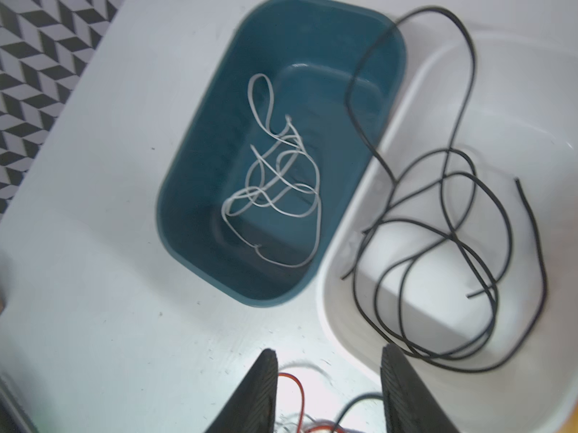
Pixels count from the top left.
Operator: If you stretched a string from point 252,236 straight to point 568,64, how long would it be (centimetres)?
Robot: That's roughly 29.9 centimetres.
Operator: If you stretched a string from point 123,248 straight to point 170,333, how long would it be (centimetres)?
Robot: That's roughly 13.7 centimetres.
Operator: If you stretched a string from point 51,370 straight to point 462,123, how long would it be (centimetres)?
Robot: That's roughly 56.1 centimetres.
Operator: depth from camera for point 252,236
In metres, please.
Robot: About 0.278 metres from the camera.
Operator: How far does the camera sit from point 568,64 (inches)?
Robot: 6.1 inches.
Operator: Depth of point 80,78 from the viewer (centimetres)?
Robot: 45.0 centimetres or so.
